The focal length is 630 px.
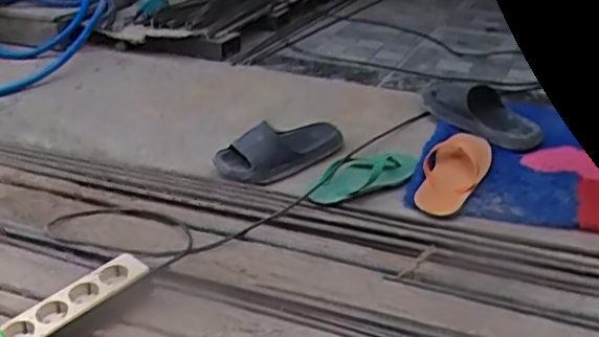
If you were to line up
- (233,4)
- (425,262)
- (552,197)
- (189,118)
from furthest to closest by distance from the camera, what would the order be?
(233,4), (189,118), (552,197), (425,262)

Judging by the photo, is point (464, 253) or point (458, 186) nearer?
point (464, 253)

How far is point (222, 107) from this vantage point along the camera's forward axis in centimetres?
148.1

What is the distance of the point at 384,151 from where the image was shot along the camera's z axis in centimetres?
127.0

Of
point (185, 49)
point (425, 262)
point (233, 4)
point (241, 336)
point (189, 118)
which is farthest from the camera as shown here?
point (233, 4)

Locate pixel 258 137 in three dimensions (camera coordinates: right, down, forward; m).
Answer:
(-0.082, -0.061, 1.243)

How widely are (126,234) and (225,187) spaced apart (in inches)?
8.37

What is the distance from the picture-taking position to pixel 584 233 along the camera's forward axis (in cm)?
106.3

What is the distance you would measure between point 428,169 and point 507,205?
0.166 meters

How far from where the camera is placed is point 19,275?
2.977 ft

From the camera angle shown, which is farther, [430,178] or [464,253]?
[430,178]

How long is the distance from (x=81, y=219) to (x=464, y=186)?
685 mm

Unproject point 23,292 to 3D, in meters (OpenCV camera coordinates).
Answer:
(-0.379, 0.171, 0.865)

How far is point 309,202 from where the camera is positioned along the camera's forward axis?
111.9 centimetres

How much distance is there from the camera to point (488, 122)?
1354 mm

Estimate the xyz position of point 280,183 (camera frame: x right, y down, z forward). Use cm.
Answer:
(-3.8, 3.0, 122.9)

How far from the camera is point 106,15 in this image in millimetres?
2120

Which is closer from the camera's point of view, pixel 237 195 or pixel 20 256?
pixel 20 256

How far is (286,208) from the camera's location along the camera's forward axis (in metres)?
1.096

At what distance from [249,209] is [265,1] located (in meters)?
1.356

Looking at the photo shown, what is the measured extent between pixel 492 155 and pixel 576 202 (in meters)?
0.195

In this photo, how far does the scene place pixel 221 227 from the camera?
3.443 feet

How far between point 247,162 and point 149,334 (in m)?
0.474
